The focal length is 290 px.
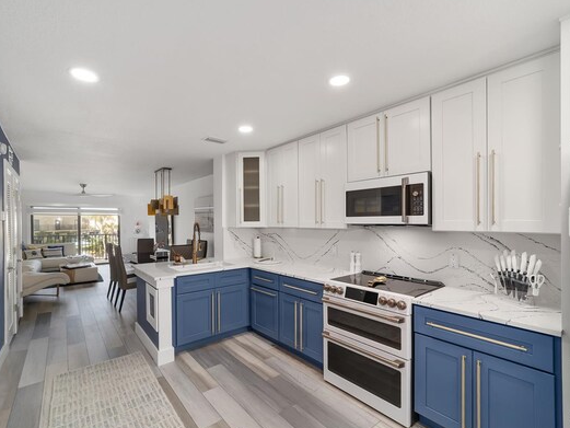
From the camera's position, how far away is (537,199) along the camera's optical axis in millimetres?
1830

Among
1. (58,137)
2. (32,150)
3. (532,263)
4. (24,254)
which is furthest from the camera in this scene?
(24,254)

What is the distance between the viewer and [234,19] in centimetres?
142

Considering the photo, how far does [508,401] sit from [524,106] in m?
1.77

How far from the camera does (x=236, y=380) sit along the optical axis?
8.57 feet

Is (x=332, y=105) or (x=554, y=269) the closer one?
(x=554, y=269)

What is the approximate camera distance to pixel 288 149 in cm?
361

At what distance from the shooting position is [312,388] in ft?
8.27

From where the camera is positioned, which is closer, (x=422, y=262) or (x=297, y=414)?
(x=297, y=414)

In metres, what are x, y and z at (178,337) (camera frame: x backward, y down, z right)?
(-3.06, 1.36, -1.18)

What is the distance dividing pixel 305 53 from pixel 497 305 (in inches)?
78.5

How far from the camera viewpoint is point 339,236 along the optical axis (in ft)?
11.0

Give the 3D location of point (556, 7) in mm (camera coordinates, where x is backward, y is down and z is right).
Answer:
(-1473, -991, 1296)

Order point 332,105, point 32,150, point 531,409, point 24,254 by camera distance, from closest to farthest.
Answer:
point 531,409 → point 332,105 → point 32,150 → point 24,254

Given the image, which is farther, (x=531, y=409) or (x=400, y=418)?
(x=400, y=418)

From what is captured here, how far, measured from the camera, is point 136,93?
2.17 meters

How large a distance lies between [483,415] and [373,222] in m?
1.47

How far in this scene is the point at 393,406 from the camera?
6.92 ft

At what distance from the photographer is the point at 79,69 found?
180 cm

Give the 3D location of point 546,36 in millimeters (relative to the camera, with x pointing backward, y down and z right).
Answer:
(-1694, -980, 1443)

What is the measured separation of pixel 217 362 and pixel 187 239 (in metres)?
4.88

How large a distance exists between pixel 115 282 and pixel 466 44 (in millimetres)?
6001

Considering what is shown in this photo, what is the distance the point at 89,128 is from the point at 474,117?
348cm
